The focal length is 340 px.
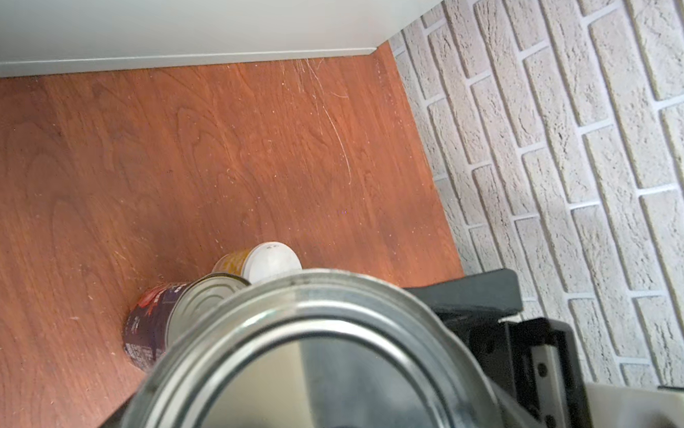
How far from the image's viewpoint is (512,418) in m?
0.08

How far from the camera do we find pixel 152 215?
0.31 meters

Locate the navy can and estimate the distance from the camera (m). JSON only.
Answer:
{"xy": [150, 332], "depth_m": 0.228}

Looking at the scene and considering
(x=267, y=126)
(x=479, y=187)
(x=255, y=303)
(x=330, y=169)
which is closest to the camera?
(x=255, y=303)

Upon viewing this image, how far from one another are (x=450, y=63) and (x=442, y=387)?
698 mm

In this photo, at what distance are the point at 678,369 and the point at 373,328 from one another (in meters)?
0.79

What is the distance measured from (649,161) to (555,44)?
0.22 meters

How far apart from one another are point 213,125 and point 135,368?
234 mm

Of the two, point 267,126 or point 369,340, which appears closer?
point 369,340

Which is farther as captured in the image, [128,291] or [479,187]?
[479,187]

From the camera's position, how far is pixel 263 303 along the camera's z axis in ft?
0.24

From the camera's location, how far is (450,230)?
2.378 ft

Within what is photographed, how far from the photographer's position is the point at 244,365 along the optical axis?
0.07 meters

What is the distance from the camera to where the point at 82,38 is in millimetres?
248

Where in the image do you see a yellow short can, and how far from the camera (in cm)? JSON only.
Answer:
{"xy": [254, 260], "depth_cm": 29.6}

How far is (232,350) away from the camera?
2.79 inches

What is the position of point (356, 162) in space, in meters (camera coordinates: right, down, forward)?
(0.020, -0.075, 0.544)

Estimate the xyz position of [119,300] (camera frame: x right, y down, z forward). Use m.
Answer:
(-0.189, 0.068, 0.280)

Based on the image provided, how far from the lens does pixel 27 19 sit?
20.8cm
